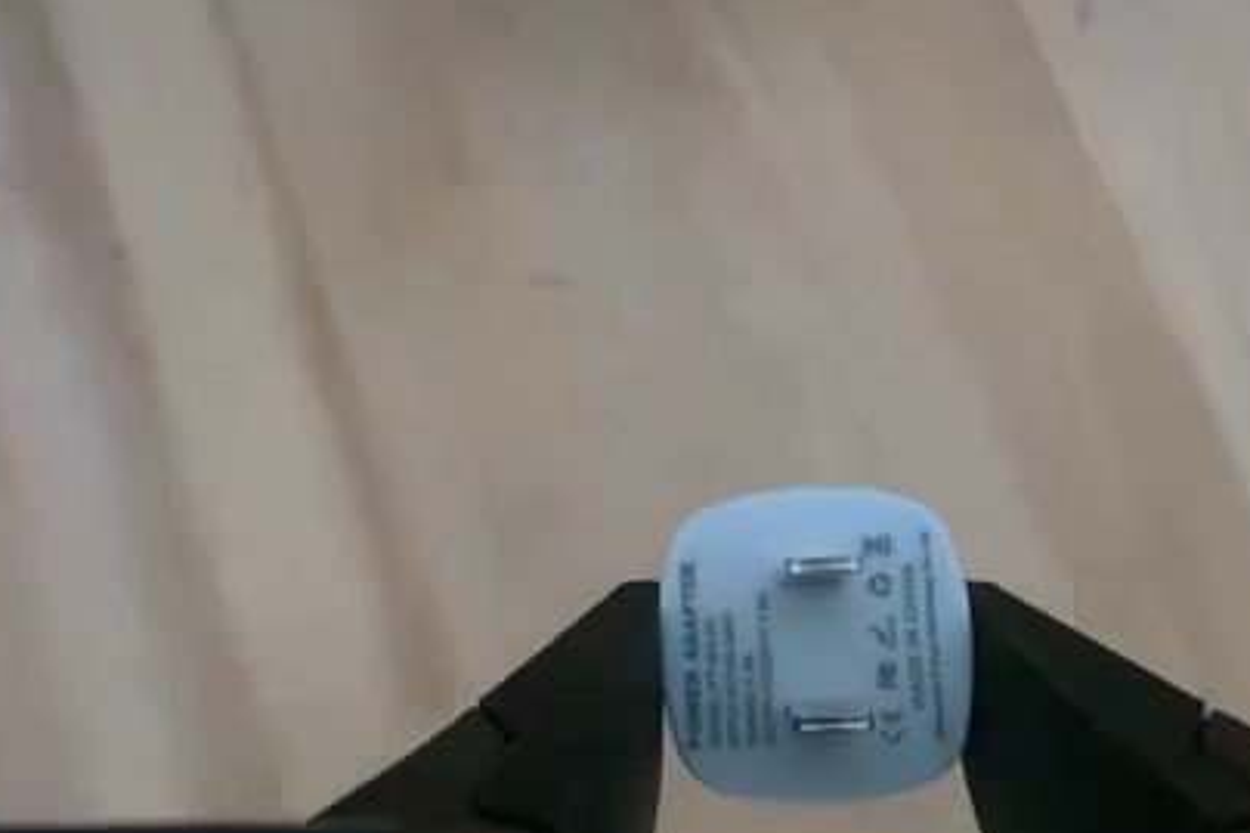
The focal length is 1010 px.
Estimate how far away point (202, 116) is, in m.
0.26
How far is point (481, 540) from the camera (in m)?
0.24
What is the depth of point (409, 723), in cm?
23.2
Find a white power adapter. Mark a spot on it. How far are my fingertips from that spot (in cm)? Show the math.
Where the fingertips would meet: at (805, 621), depth ≈ 10.9 cm
White power adapter: at (815, 602), depth ≈ 9.3 cm
Ahead = object depth - fingertip depth = 9.3 - 10.9 = -1.6 cm
Right of the fingertips ≈ -0.1 cm
Down from the fingertips ≈ -0.4 cm
Distance = √(ahead² + right² + down²) = √((-1.6)² + (-0.1)² + (-0.4)²) = 1.7 cm
